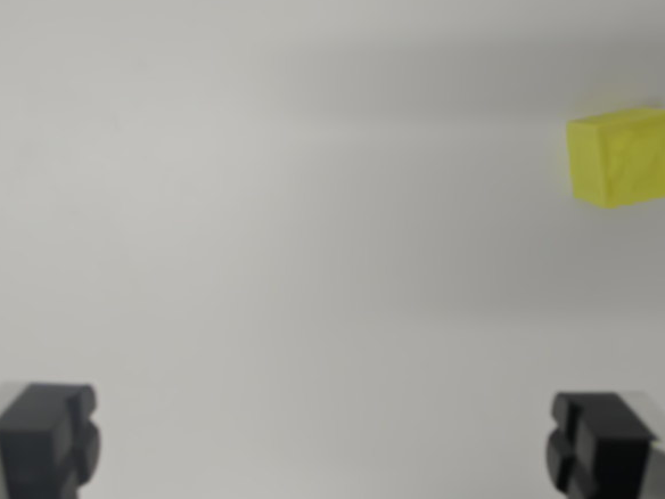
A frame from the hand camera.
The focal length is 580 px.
> how far past the yellow cube at (626, 156) is point (400, 259), depth-wise
Report lengths in cm. Answer in JSON.
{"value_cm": 7.5}
> how far past point (434, 67) is point (412, 400), depth-wise
Report lengths in cm. Answer in JSON.
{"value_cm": 6.9}
> Would you say point (229, 374) or point (569, 27) is farther from the camera? Answer in JSON.
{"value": "point (229, 374)"}
> What is the depth value of point (585, 169)? Report lengths in cm. Answer in JSON.
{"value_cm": 39.3}
